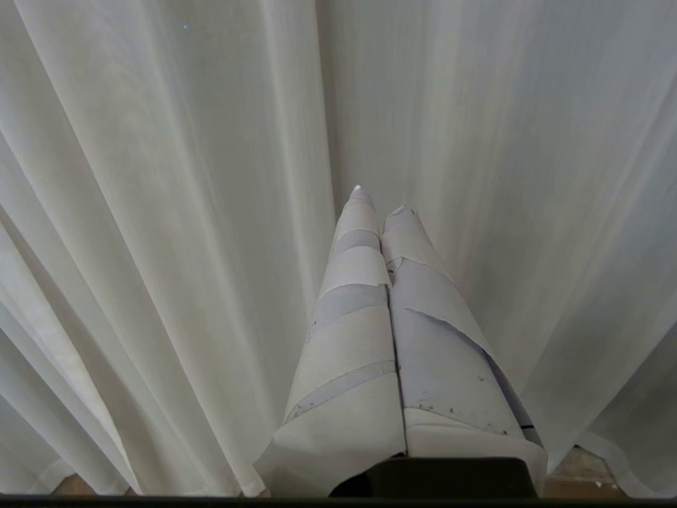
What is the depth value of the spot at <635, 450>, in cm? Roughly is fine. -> About 88 centimetres
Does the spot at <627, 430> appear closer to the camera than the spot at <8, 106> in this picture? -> No
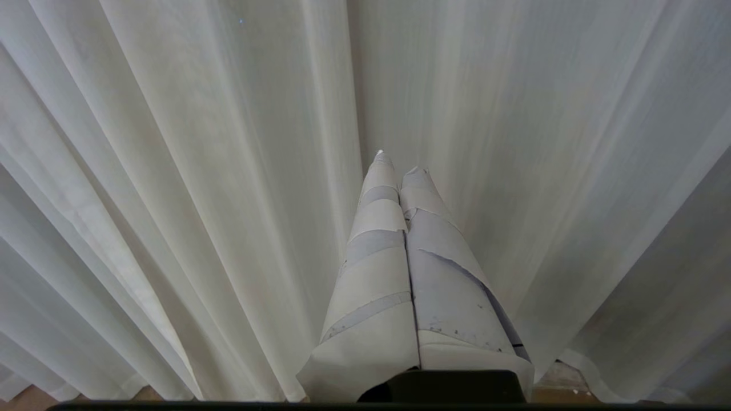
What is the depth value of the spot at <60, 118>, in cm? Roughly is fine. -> About 41 centimetres
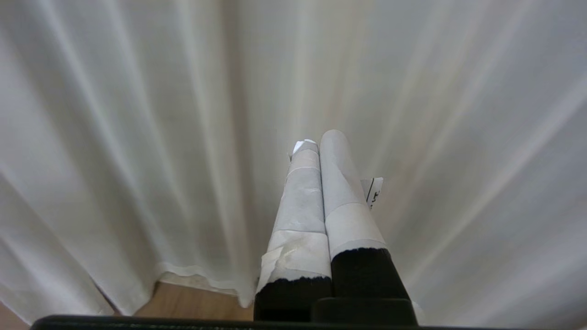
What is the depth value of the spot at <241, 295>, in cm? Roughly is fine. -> About 97 centimetres
